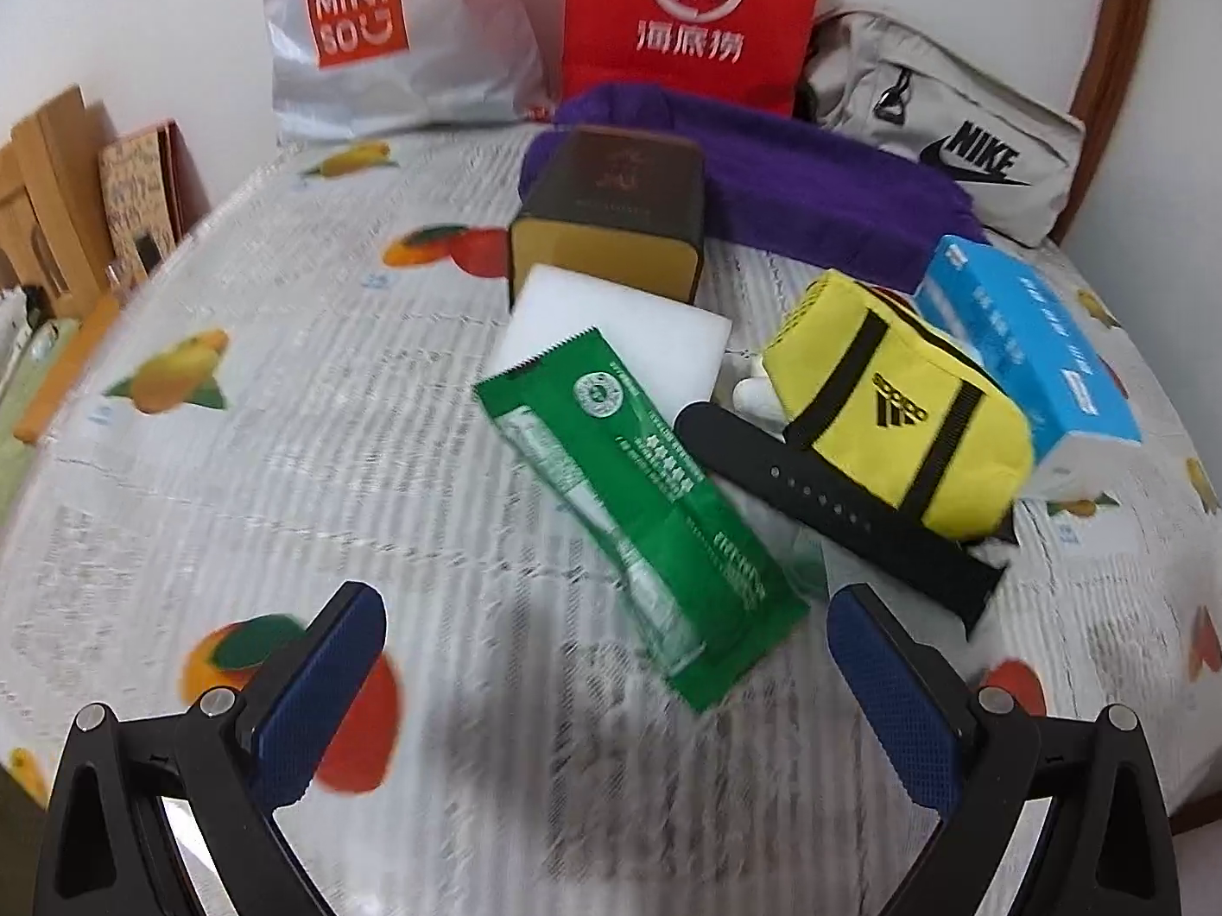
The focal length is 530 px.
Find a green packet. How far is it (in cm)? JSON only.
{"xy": [710, 601], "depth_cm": 15.8}
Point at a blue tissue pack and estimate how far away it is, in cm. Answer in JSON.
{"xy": [978, 293], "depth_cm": 23.3}
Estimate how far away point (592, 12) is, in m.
0.36
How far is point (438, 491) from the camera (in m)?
0.18
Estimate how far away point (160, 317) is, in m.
0.23
